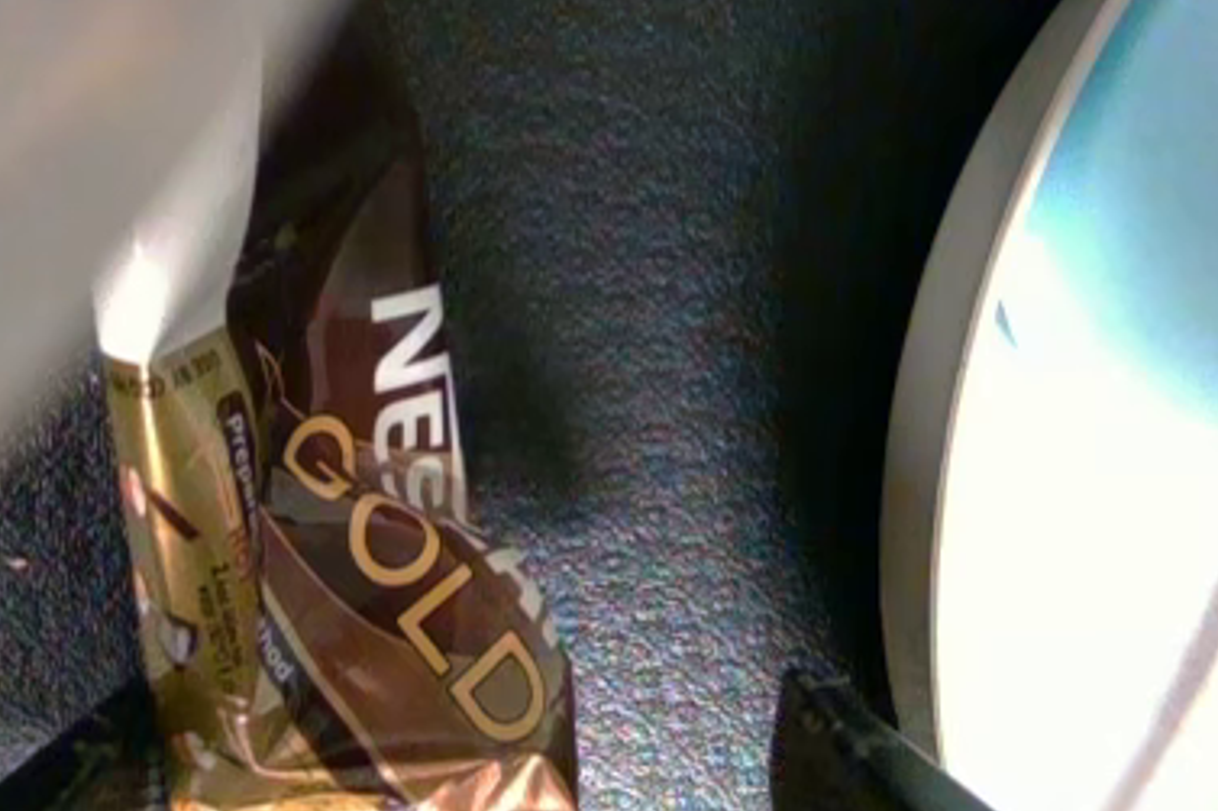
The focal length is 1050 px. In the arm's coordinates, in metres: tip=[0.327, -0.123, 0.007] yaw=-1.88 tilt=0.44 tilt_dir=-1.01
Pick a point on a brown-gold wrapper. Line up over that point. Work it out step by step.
Brown-gold wrapper: at (363, 596)
Spot straight below the gripper: (424, 638)
Error right in the image ~ -0.011 m
Error up in the image ~ 0.015 m
Image right, in the arm's axes = (cos(yaw), sin(yaw)) = (cos(-1.88), sin(-1.88)) = (-0.304, -0.953)
Image up, in the arm's axes = (-sin(yaw), cos(yaw)) = (0.953, -0.304)
Move = error right * image right + error up * image up = -0.011 * (-0.304, -0.953) + 0.015 * (0.953, -0.304) = (0.018, 0.006) m
Target = tip + move = (0.327, -0.123) + (0.018, 0.006) = (0.345, -0.117) m
Distance to move = sqrt(0.018**2 + 0.006**2) = 0.019 m
Lined up before moving (within 0.02 m)? 0.019 < 0.02, so yes
